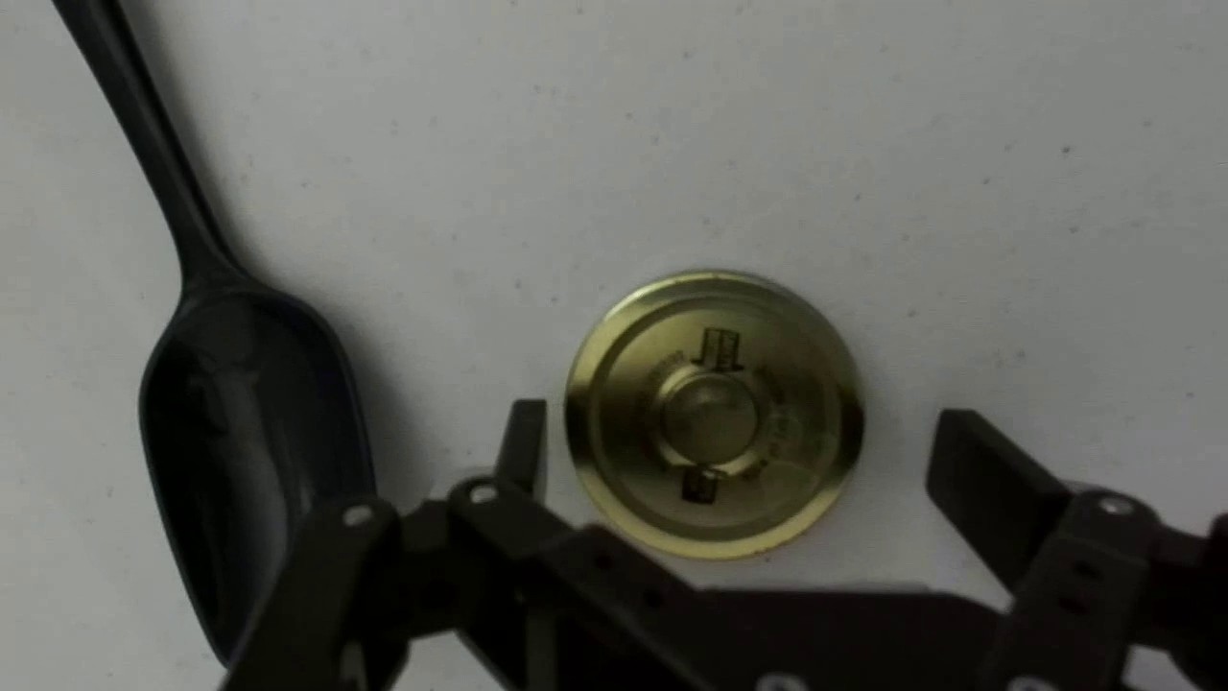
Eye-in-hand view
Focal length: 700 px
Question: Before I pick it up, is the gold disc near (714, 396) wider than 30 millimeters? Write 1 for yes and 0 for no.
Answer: 1

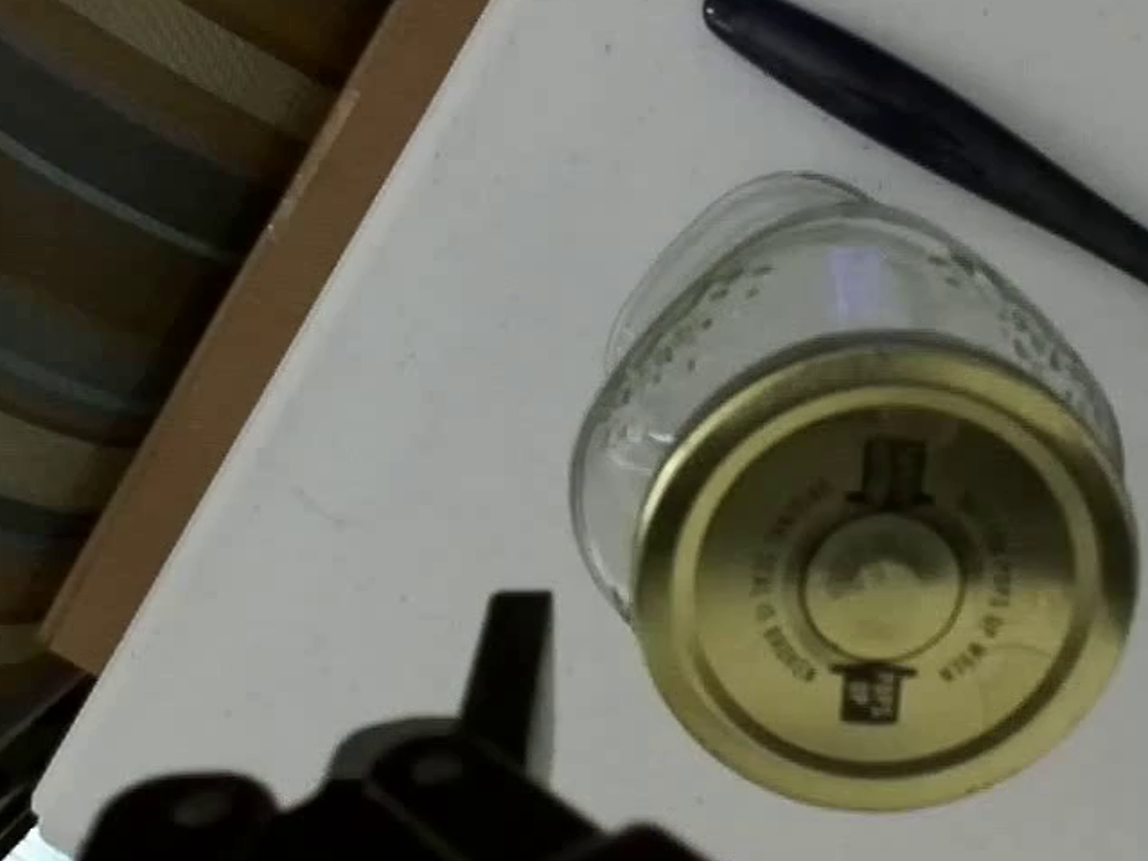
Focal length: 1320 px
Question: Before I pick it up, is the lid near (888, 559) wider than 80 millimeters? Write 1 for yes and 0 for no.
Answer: 0

